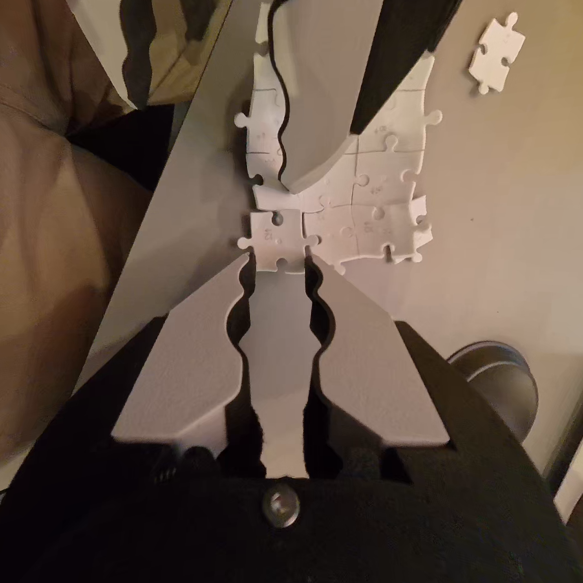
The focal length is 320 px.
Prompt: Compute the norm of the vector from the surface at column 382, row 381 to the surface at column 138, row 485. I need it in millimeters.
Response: 54 mm

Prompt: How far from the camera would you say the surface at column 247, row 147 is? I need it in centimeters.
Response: 14.4 cm

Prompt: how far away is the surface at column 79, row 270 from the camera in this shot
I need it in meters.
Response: 0.176 m

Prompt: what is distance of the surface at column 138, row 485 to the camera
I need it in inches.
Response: 2.2 in

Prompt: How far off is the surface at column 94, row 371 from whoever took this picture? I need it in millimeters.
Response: 147 mm

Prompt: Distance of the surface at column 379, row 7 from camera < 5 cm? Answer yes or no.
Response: No

